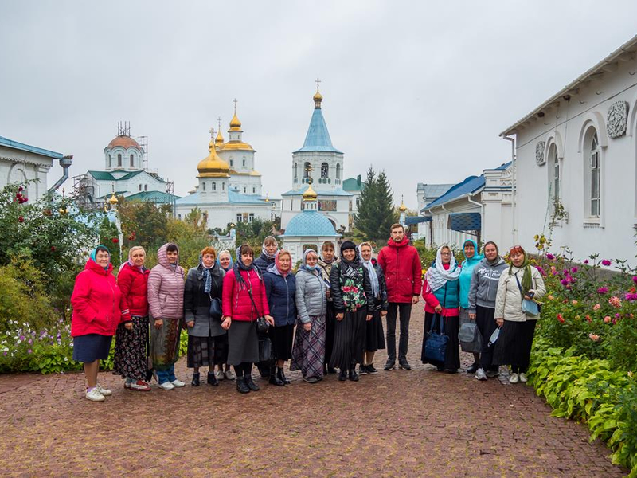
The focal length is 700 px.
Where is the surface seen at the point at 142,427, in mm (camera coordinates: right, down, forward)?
(-1608, 1716, 6397)

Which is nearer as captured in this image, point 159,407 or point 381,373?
point 159,407

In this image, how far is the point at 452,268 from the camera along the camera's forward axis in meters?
8.63

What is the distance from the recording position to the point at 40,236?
12457 mm

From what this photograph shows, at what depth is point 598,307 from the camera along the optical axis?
24.0ft

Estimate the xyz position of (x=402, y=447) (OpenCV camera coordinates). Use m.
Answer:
(0.69, 1.72, 5.82)

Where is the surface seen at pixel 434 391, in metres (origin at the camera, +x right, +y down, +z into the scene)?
(1.28, 1.69, 7.80)

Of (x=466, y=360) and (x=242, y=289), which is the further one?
(x=466, y=360)

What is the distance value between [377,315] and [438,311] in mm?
741

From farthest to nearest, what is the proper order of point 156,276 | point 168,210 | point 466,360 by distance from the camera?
point 168,210 > point 466,360 > point 156,276

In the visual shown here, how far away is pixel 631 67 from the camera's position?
34.2 feet

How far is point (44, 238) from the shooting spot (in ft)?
40.9

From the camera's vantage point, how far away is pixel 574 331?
8.02m

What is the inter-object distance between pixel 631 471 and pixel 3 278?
325 inches

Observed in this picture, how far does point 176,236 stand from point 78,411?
43.0 m

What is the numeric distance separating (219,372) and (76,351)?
1918 millimetres

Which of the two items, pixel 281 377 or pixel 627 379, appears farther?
pixel 281 377

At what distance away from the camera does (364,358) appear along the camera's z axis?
8852mm

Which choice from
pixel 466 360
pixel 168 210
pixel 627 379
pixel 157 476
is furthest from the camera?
pixel 168 210

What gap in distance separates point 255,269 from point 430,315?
2.40 metres

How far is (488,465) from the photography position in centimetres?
537

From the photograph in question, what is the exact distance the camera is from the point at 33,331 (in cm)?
1017

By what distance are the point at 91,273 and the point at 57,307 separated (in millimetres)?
6010
